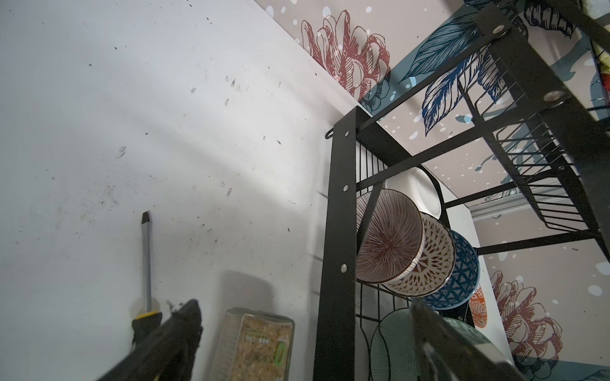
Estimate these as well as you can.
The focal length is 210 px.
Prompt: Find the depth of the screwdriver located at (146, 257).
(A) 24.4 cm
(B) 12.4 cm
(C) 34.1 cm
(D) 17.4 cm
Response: D

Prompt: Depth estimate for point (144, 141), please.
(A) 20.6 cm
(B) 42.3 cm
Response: A

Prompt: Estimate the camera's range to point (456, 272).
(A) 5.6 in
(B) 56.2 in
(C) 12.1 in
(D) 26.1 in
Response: C

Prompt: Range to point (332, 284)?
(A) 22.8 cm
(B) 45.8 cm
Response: A

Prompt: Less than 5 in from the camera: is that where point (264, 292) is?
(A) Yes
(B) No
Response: B

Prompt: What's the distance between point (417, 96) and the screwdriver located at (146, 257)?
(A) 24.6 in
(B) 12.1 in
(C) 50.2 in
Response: A

